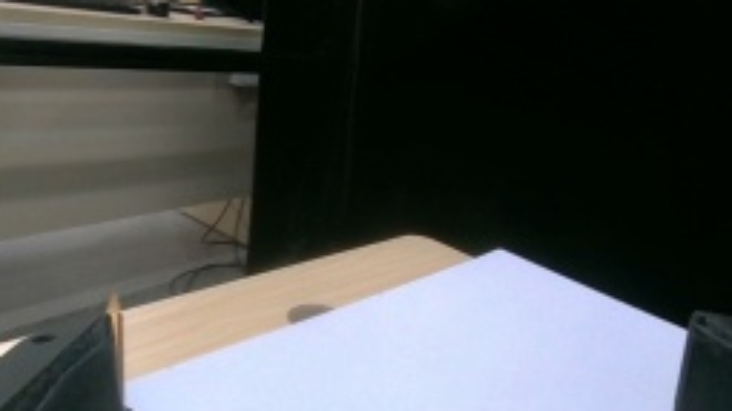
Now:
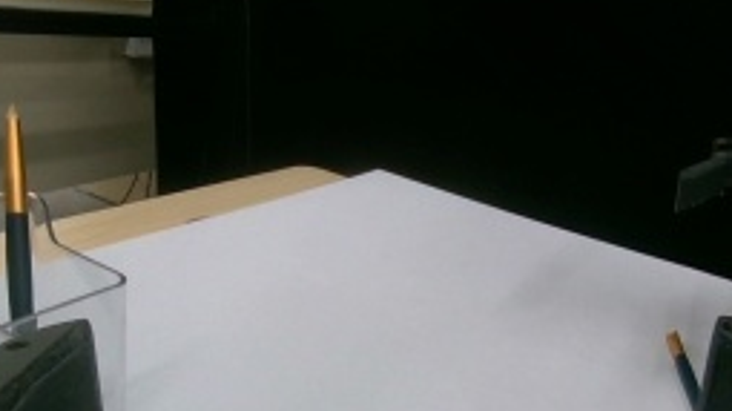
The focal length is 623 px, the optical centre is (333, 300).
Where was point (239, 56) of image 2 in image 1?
[345, 92]
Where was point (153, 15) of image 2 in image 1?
[261, 52]
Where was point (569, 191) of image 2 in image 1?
[697, 260]
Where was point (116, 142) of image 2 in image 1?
[214, 168]
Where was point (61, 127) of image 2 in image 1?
[163, 153]
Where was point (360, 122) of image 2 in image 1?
[465, 166]
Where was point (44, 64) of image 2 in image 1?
[152, 91]
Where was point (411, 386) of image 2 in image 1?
out of view
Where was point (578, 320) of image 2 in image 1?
out of view
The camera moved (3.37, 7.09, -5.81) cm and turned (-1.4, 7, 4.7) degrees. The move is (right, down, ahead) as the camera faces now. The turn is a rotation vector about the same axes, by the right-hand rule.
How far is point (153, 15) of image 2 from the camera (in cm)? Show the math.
Match in image 1: (261, 52)
Lens distortion: small
Corrected for the turn = (261, 52) rotated by (1.4, -7, -4.7) degrees = (160, 38)
Parallax in y = 38 - 15 = 23 px
Pixels from centre = 38 - 300 = -262 px
Depth = (focal length * move down - pixels from centre * move ahead) / parallax = (623 * 7.09 - (-262) * (-5.81)) / 23 = (4417.07 - 1522.22) / 23 = 2894.85 / 23 = 125.9 cm
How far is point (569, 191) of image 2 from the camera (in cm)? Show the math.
Match in image 1: (697, 260)
Lens distortion: small
Corrected for the turn = (697, 260) rotated by (1.4, -7, -4.7) degrees = (597, 223)
Parallax in y = 223 - 191 = 32 px
Pixels from centre = 223 - 300 = -77 px
Depth = (focal length * move down - pixels from centre * move ahead) / parallax = (623 * 7.09 - (-77) * (-5.81)) / 32 = (4417.07 - 447.37) / 32 = 3969.7 / 32 = 124.1 cm
